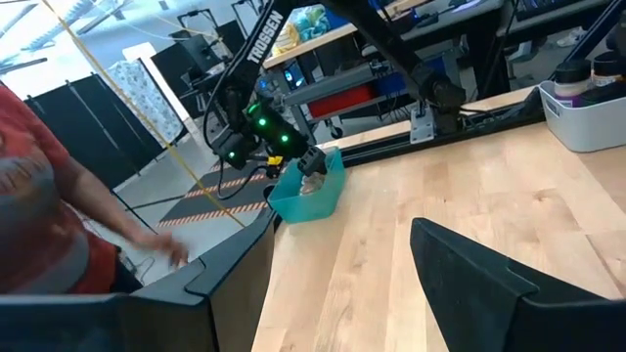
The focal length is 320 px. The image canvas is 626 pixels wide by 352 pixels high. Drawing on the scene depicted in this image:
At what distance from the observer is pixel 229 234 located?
2497mm

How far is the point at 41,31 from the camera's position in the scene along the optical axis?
4643 mm

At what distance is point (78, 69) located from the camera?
5.017 meters

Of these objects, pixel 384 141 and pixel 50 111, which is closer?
pixel 384 141

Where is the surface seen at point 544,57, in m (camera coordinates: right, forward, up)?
(1.704, 2.333, 0.909)

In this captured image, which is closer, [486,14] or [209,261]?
[209,261]

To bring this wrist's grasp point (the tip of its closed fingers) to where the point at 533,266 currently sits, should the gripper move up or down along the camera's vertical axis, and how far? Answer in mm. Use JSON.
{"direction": "down", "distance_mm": 83}

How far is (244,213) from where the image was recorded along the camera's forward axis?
2677 millimetres

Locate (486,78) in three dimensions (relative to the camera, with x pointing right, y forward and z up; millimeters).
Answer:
(546, 1004, 321)

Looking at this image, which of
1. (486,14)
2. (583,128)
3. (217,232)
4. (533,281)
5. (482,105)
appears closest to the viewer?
(533,281)

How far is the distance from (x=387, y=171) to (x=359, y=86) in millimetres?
1792

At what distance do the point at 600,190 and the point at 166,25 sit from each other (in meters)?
5.799

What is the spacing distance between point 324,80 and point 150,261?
2.100 metres

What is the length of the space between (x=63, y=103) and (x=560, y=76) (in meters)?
5.890

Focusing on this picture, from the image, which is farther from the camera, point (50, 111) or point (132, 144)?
point (132, 144)

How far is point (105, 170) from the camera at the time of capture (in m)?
4.971

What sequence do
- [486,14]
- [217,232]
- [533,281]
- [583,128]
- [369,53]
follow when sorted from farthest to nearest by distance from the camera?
1. [217,232]
2. [369,53]
3. [486,14]
4. [583,128]
5. [533,281]

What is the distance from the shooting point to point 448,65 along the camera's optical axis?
80.88 inches

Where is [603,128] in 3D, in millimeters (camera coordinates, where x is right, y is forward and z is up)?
(414, 451, 73)

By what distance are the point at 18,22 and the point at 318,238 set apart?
20.420 ft

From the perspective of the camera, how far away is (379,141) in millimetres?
763

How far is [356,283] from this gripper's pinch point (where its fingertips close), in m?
0.375

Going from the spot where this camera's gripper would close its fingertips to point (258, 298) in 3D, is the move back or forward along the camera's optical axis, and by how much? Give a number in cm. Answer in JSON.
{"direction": "back", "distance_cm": 2.3}

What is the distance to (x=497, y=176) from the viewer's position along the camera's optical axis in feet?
1.712

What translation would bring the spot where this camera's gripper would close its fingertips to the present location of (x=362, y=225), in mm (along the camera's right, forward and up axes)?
(73, 452, -63)

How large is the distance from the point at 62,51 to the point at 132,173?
6.923ft

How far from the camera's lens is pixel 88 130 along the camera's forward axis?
15.903ft
